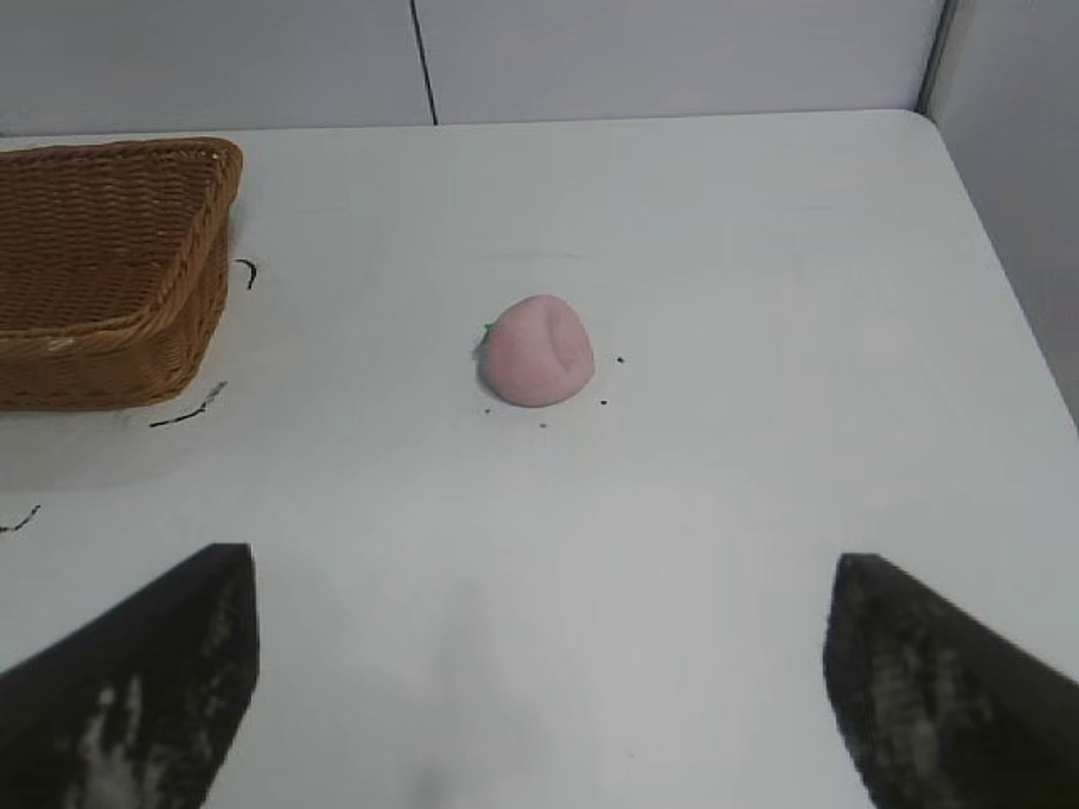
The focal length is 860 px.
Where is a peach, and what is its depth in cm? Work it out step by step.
Position in the image: (536, 353)
Endpoints: (480, 381), (586, 328)
Span in the image = sqrt((586 - 480)^2 + (381 - 328)^2) = 119 px
Real span ≈ 6.8 cm
Depth = focal length * real span / span in the image = 860 * 6.8 / 119 = 49.1 cm
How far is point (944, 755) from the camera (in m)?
0.09
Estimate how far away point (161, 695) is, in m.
0.09
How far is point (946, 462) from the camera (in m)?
0.44
